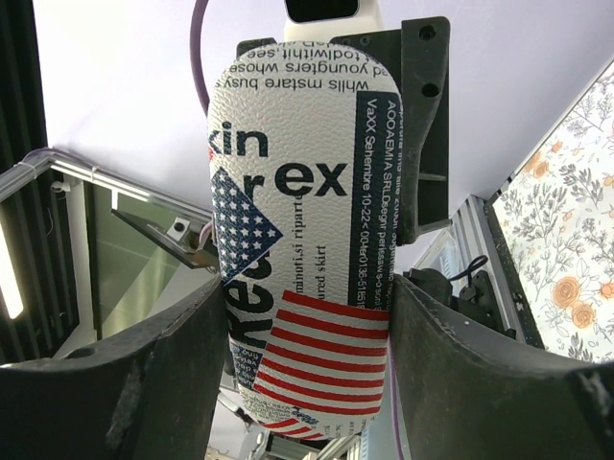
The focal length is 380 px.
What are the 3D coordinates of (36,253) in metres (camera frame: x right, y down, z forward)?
(-2.196, 0.156, 2.979)

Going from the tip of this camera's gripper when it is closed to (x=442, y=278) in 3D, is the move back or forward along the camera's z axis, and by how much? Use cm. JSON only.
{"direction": "forward", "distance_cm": 38.5}

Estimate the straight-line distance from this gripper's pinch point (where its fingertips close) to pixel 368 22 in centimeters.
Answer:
14.8

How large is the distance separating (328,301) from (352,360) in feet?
0.086

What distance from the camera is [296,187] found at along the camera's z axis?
11.4cm

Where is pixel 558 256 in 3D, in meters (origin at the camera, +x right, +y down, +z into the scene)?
(0.319, 0.029, 0.479)

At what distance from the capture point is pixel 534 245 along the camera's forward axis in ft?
1.742

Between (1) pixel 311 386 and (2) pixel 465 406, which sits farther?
(1) pixel 311 386

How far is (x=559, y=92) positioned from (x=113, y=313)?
4334mm

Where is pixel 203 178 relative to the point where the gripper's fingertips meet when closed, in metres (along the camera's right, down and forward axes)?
(-0.241, -0.145, 0.702)

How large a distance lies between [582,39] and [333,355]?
68.4 cm

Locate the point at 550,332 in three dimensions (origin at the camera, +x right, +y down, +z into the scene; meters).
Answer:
(0.289, 0.119, 0.449)

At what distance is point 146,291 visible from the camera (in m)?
3.616

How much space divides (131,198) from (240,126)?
945 millimetres

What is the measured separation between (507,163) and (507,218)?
0.492 ft

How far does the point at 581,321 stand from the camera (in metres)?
0.412

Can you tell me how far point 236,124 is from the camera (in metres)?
0.109

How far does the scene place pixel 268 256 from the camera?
0.122 m

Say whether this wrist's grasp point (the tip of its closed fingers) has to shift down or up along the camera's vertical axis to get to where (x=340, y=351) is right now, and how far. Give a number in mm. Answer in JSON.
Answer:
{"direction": "down", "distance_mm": 22}

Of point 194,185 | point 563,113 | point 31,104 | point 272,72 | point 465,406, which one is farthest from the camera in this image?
point 31,104

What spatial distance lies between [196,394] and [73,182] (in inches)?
129.42

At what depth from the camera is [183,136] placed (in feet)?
2.588

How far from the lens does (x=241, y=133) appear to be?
110 mm

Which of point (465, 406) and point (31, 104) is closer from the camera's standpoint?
point (465, 406)

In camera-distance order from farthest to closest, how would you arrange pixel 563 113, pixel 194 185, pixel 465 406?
1. pixel 194 185
2. pixel 563 113
3. pixel 465 406

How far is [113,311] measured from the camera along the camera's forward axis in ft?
13.000

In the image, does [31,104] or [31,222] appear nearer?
[31,104]
